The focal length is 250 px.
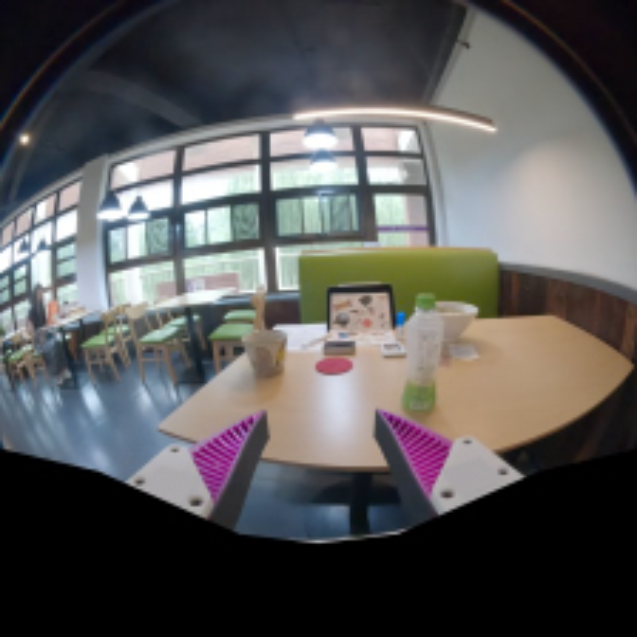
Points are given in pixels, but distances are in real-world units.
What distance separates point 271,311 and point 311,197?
1.661 m

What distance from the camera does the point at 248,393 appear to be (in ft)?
1.596

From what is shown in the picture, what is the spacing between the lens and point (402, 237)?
322.2 centimetres

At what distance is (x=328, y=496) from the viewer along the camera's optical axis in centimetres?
98.1

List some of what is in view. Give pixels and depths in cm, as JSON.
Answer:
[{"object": "green tint", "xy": [422, 359], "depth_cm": 35.4}, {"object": "small red coaster", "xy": [334, 365], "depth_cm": 60.0}, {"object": "wooden table", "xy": [342, 413], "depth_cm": 40.0}, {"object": "white bowl-like vessel", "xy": [450, 322], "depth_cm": 60.6}, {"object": "small cup", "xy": [268, 354], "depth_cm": 56.2}]

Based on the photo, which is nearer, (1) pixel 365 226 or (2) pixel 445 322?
(2) pixel 445 322

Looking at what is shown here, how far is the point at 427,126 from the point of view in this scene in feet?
7.960

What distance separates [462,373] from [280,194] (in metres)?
3.334

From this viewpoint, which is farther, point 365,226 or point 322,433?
point 365,226

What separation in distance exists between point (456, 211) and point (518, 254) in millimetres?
1312

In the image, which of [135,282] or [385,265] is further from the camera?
[135,282]

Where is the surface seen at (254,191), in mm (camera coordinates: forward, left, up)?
(3104, 903, 1766)

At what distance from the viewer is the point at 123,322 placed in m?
2.785

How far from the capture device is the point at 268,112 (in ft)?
8.387

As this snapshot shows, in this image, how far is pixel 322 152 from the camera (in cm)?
231.7

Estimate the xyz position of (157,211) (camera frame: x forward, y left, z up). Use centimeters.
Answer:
(294.3, 245.5, 161.3)

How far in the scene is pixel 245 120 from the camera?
2.623 metres

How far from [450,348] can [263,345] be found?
1.658 ft
